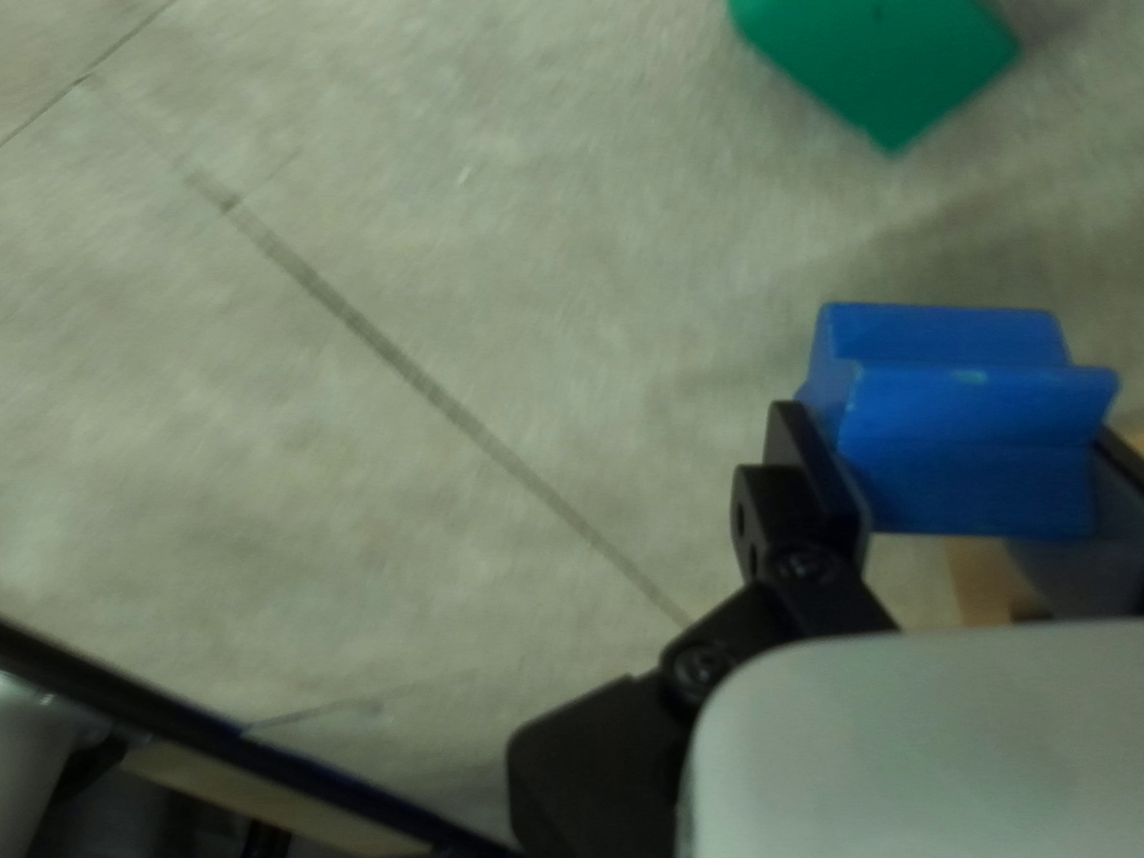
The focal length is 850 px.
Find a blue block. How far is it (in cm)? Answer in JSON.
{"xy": [948, 397], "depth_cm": 13.4}
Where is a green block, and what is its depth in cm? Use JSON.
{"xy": [890, 58], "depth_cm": 13.9}
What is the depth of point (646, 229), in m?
0.215
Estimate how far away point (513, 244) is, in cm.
22.2
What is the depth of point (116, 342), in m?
0.262
